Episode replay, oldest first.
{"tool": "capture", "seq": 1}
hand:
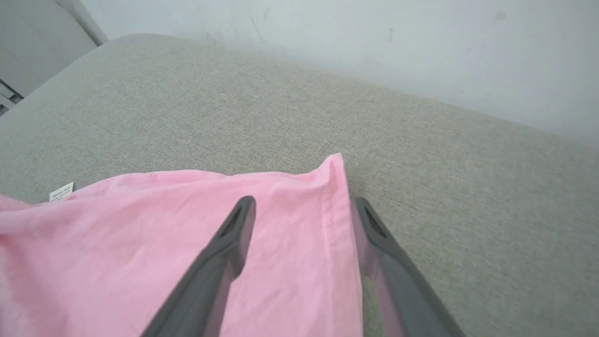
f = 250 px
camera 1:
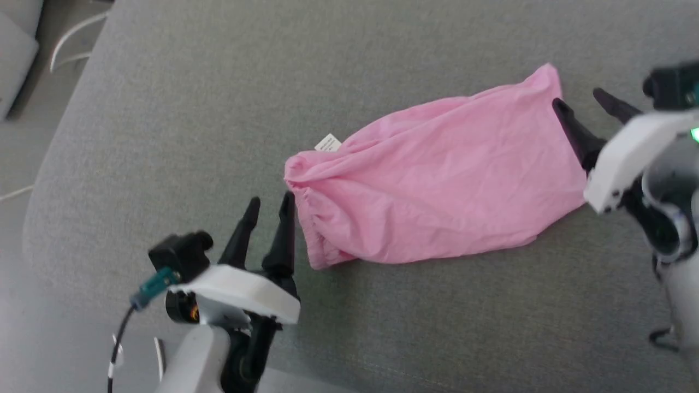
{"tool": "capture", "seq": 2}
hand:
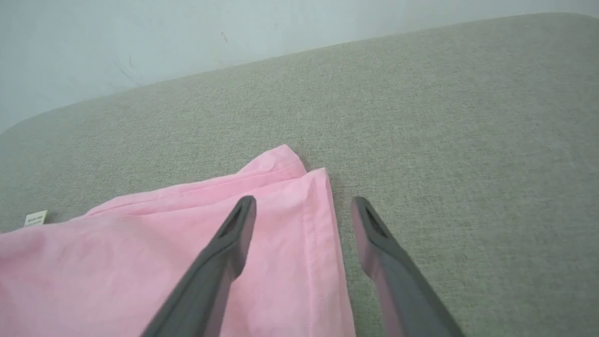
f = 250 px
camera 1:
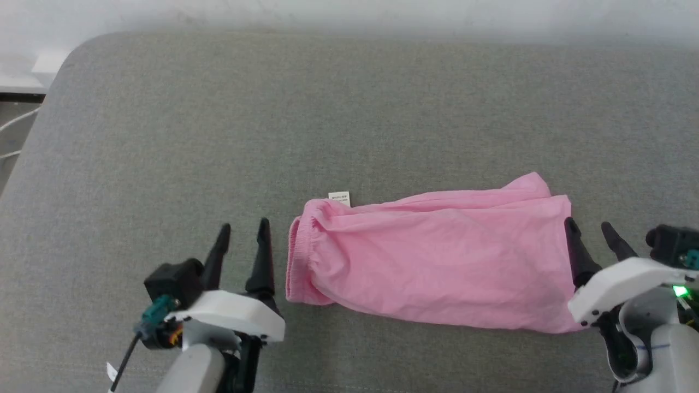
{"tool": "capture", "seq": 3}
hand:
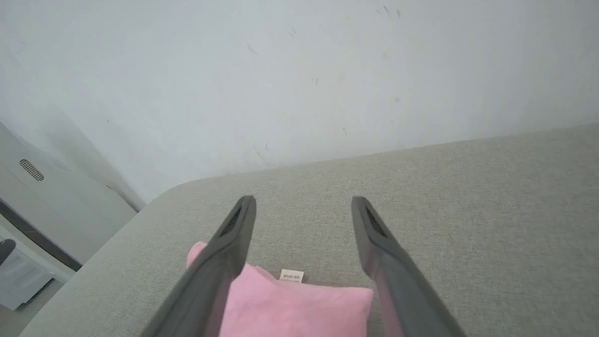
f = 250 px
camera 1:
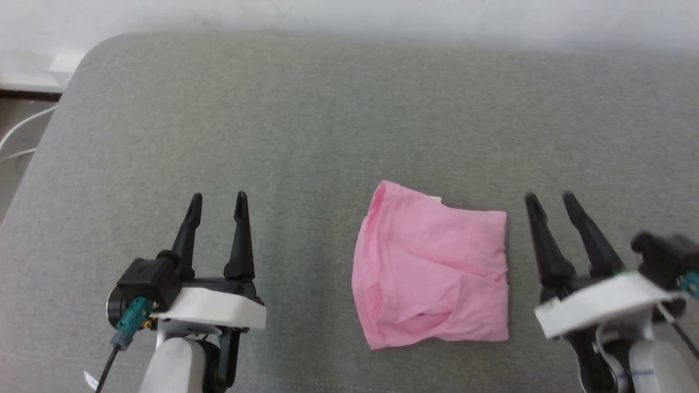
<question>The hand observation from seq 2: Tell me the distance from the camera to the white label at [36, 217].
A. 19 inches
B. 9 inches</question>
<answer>B.</answer>
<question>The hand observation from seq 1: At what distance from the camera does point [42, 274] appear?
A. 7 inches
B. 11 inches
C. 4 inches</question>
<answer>A.</answer>
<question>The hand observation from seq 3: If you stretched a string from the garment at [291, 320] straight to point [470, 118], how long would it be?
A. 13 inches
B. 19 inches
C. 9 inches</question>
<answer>B.</answer>
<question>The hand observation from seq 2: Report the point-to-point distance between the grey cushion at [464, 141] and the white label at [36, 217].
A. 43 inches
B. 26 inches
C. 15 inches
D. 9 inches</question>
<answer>C.</answer>
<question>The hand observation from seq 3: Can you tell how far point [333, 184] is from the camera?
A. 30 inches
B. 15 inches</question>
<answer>B.</answer>
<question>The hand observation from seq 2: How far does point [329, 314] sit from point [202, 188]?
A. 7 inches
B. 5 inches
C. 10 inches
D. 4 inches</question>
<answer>B.</answer>
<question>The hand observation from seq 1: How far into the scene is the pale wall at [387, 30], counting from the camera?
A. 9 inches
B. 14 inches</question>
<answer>B.</answer>
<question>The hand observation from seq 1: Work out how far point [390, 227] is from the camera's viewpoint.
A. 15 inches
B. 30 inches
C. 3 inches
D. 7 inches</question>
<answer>D.</answer>
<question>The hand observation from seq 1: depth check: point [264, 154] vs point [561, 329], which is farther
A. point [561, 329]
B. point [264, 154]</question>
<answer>B.</answer>
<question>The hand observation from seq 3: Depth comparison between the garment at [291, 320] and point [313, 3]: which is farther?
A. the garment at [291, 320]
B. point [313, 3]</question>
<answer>B.</answer>
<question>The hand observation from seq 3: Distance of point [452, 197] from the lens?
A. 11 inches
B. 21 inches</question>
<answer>A.</answer>
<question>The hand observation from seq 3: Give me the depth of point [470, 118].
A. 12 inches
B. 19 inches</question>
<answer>B.</answer>
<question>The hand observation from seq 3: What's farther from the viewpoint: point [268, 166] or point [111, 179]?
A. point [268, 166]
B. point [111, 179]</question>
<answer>B.</answer>
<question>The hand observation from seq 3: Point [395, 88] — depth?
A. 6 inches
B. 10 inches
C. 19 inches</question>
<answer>C.</answer>
